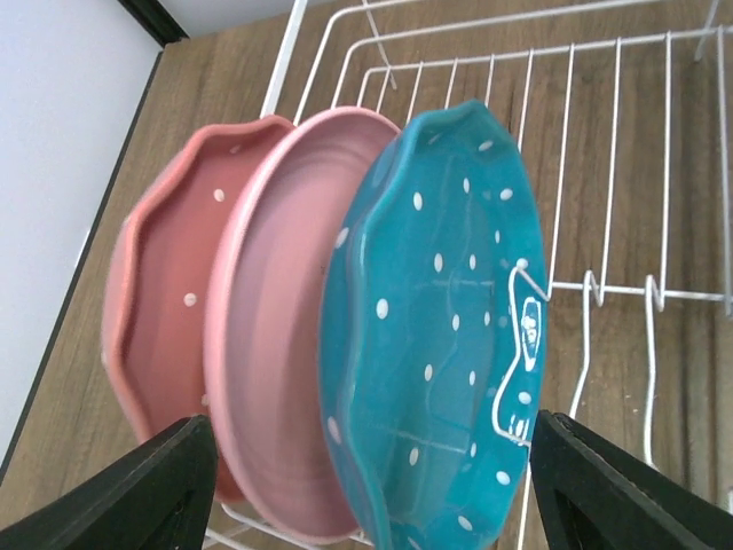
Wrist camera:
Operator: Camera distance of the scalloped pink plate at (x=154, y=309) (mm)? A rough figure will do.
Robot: 180 mm.
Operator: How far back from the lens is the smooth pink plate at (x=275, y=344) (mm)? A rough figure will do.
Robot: 186 mm.
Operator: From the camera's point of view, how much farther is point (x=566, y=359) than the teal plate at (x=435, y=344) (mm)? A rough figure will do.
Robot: 94 mm.
